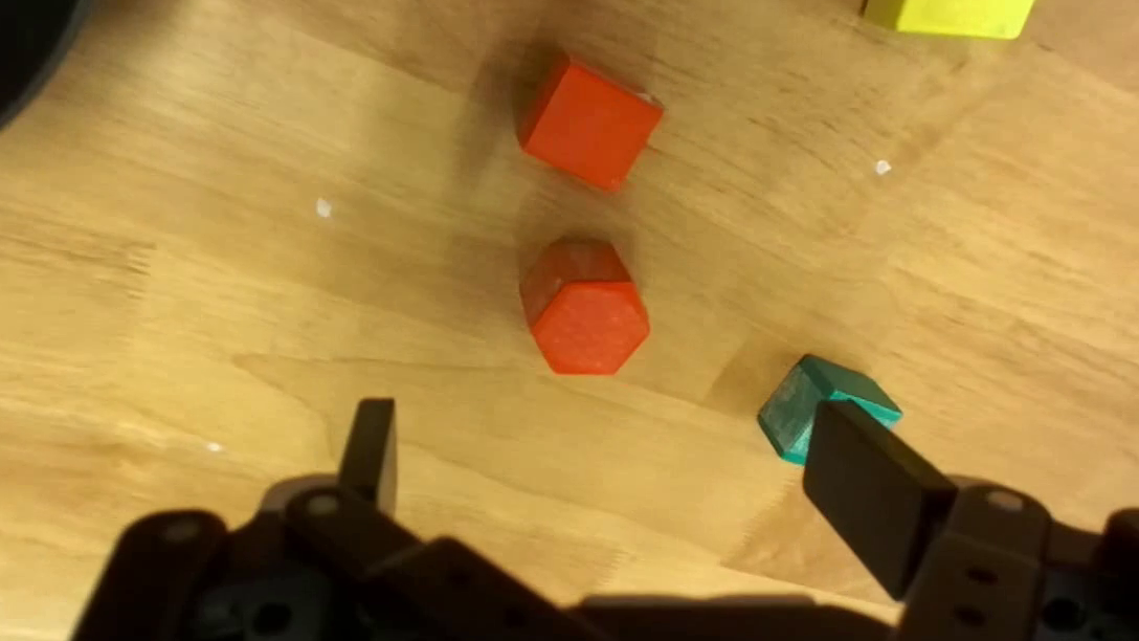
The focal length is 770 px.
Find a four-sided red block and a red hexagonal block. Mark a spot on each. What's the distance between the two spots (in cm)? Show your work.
Four-sided red block: pixel (596, 126), depth ~ 21.7 cm
Red hexagonal block: pixel (588, 318), depth ~ 23.7 cm
Offset in the image plane ~ 5.3 cm
Depth offset = 23.7 - 21.7 = 2.0 cm
Distance = sqrt(offset in the image plane**2 + depth offset**2) = sqrt(5.3**2 + 2.0**2) = 5.7 cm
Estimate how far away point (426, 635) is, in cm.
8.7
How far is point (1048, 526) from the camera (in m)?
0.112
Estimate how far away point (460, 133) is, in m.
0.233
